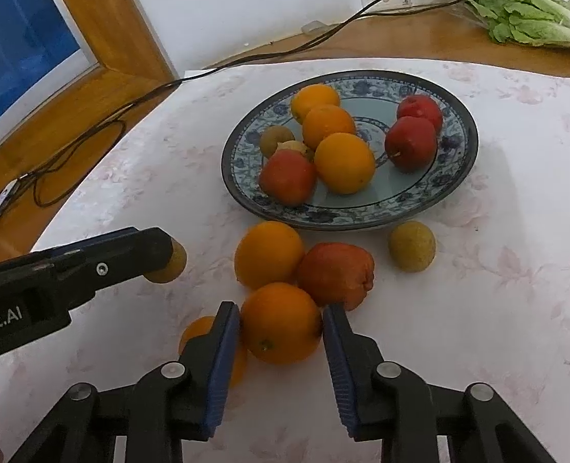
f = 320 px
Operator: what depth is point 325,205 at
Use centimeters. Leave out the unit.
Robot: 17.9
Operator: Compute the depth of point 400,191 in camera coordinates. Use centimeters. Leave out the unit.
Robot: 17.1
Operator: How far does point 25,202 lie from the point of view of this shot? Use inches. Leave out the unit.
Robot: 15.4
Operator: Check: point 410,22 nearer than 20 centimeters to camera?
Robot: No
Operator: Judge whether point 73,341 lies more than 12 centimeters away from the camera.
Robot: Yes
